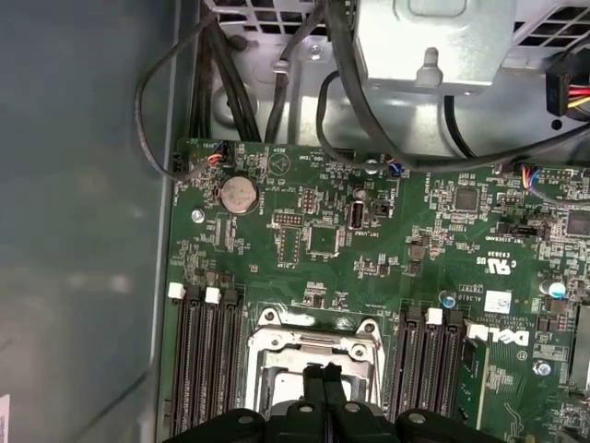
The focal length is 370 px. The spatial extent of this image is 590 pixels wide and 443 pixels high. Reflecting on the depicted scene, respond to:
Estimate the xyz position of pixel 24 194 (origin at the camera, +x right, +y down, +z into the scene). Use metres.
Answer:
(-0.083, -0.010, 0.111)

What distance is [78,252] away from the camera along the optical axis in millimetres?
139

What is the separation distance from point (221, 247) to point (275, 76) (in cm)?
10.7

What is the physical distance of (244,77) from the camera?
220 millimetres

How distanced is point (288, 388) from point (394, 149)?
0.136 metres

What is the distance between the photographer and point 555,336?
0.630ft

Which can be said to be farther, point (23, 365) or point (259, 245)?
point (259, 245)

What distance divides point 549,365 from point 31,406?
237 mm

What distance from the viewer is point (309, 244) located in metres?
0.203

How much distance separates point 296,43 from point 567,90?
0.133 m

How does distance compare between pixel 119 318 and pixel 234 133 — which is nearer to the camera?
pixel 119 318

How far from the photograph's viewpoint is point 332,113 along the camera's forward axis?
21.2cm

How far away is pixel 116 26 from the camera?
0.148 metres

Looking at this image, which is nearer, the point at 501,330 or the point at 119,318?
the point at 119,318

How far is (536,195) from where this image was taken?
0.190 meters

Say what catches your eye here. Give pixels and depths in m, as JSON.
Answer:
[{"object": "green motherboard", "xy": [323, 240], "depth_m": 0.202}, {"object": "cover", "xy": [313, 341], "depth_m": 0.199}]

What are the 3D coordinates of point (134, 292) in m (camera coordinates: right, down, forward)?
(-0.080, 0.033, 0.184)

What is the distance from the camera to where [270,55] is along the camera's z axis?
0.713ft
